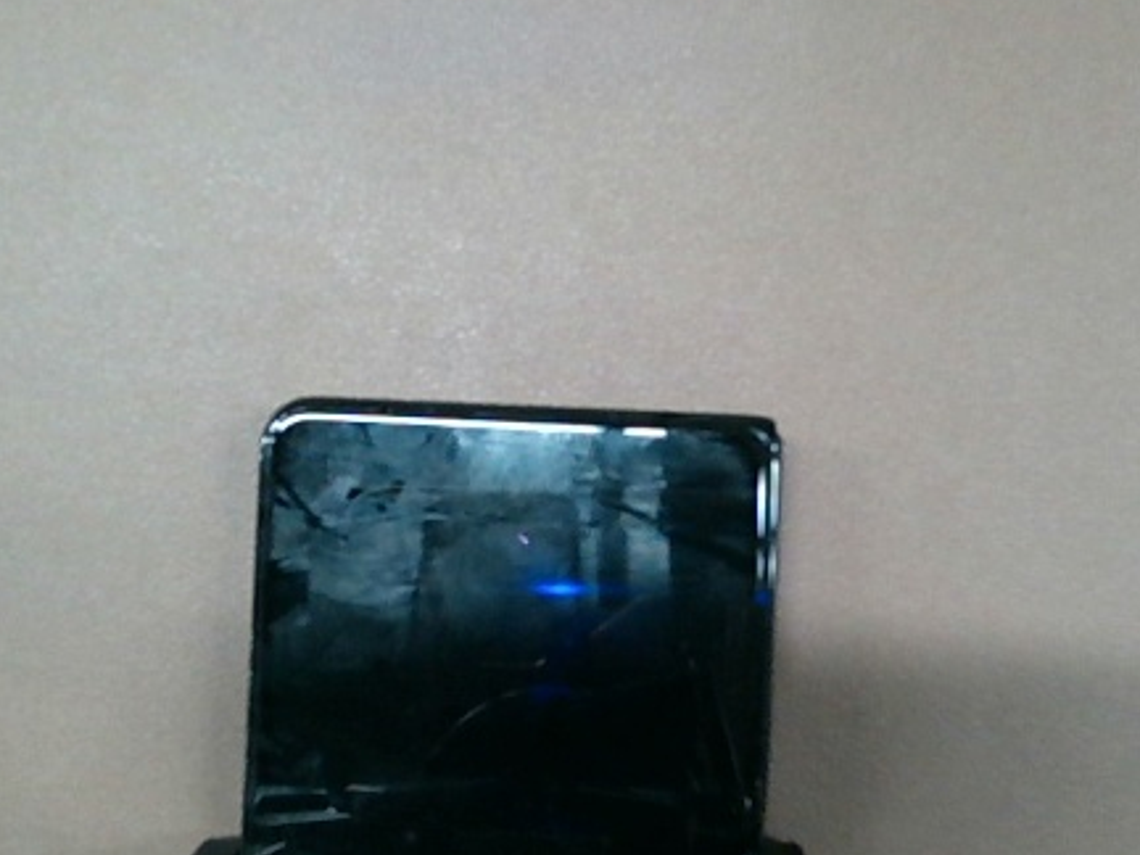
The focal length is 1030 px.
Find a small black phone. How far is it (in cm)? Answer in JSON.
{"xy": [507, 705], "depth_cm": 13.9}
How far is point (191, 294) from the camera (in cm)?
15.2
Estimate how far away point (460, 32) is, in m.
0.151
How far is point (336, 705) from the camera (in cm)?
13.9
